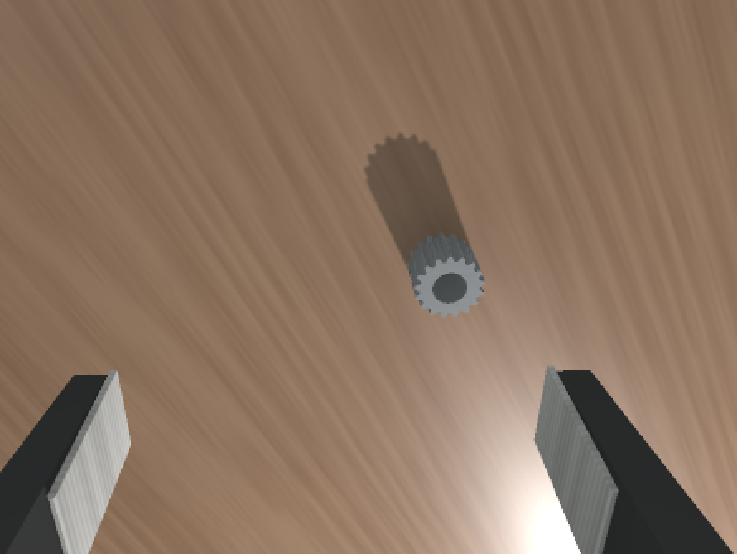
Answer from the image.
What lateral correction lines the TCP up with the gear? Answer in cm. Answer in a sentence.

With respect to the gripper tips, the lateral displacement of the gear is 4.7 cm to the right.

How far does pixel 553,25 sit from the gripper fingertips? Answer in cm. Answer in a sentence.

From the end effector fingertips to pixel 553,25 it is 16.2 cm.

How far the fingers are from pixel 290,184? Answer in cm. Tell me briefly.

Distance from the fingertips to pixel 290,184: 13.8 cm.

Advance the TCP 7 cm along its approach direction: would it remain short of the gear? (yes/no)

yes

